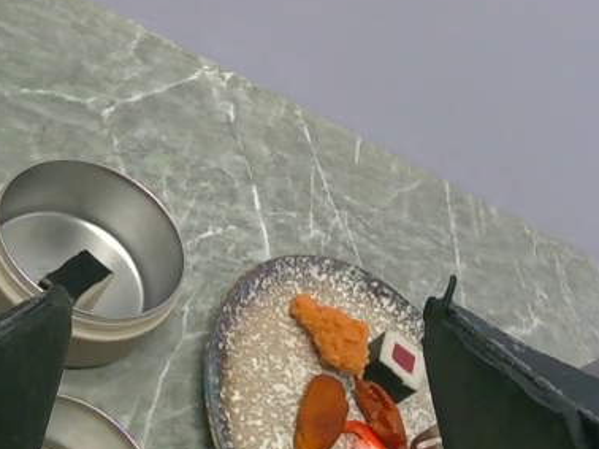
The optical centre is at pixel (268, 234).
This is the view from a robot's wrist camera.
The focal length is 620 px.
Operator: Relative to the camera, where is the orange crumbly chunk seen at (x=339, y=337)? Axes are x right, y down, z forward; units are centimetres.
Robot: (5.1, 7.3, 44.1)
